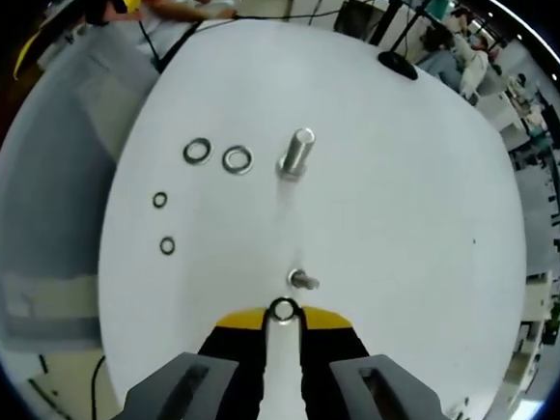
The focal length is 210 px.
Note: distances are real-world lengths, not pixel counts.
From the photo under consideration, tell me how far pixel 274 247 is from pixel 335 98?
23.3 centimetres

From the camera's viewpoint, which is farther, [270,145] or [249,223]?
[270,145]

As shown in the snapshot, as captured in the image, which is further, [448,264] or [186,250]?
[448,264]

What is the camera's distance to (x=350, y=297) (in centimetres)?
19.9

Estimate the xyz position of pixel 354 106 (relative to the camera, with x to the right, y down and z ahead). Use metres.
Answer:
(0.114, -0.159, 0.270)

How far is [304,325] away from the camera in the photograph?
85 millimetres

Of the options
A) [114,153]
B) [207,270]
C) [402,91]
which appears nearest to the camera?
[207,270]

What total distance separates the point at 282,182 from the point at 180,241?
0.12 meters

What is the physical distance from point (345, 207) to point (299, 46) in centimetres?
32.2

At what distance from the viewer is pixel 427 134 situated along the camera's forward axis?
289 mm

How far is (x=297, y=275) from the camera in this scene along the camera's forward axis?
0.19m

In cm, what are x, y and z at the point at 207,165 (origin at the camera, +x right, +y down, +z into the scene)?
(-8.0, -5.0, 21.4)

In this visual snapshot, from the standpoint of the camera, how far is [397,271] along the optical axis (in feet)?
0.70

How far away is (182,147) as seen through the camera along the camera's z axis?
21.6 centimetres

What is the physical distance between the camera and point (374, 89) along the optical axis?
0.29m

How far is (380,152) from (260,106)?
0.17 m

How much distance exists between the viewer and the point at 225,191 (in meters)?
0.21

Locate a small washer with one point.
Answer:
(285, 312)
